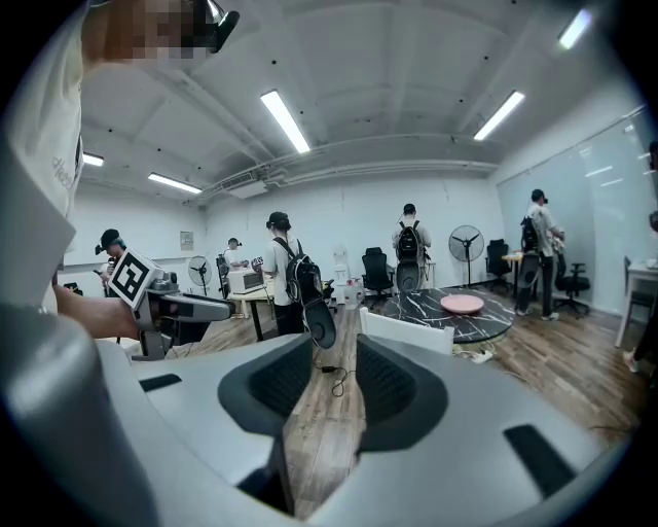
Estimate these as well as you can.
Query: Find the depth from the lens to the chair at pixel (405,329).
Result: 458 mm
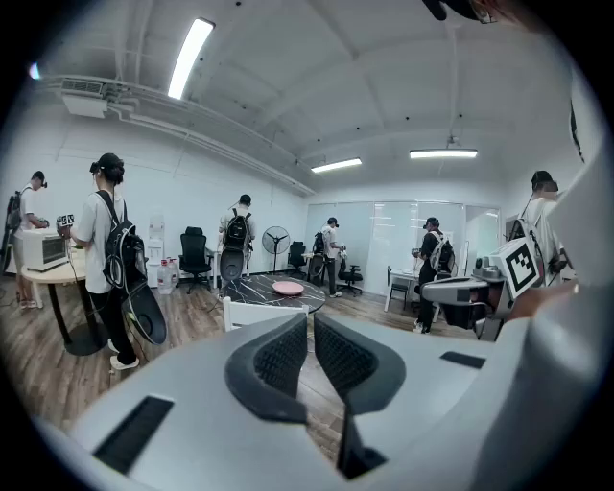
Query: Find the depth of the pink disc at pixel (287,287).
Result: 1147 mm
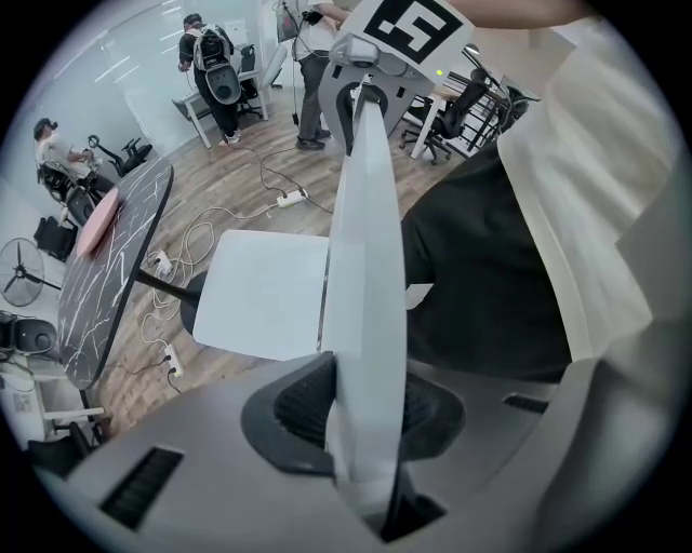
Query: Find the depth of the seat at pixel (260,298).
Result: 431 mm
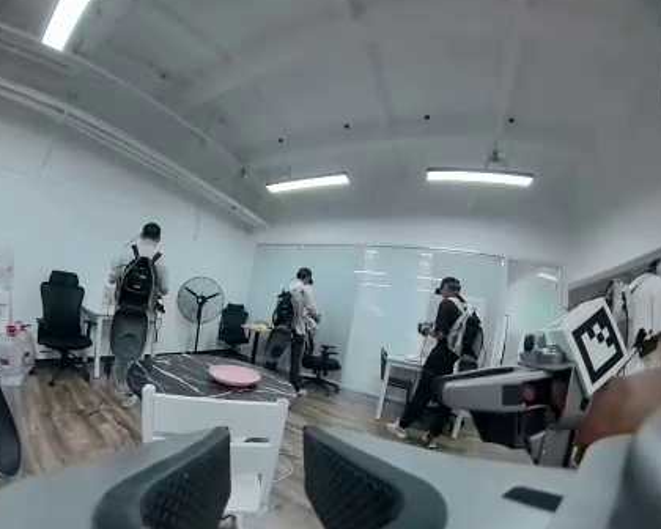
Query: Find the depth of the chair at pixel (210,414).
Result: 428 mm
